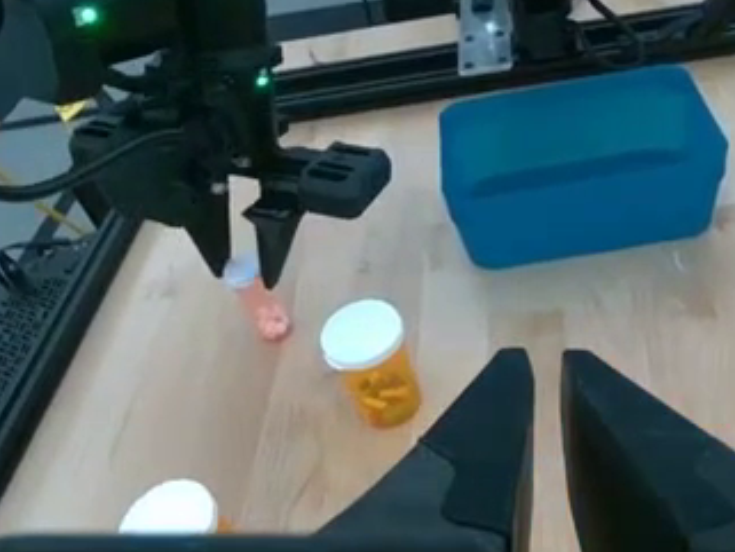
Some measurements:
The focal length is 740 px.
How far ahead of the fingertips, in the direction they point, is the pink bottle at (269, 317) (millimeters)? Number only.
351
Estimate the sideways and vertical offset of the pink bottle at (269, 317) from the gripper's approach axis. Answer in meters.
0.151 to the left, 0.150 down
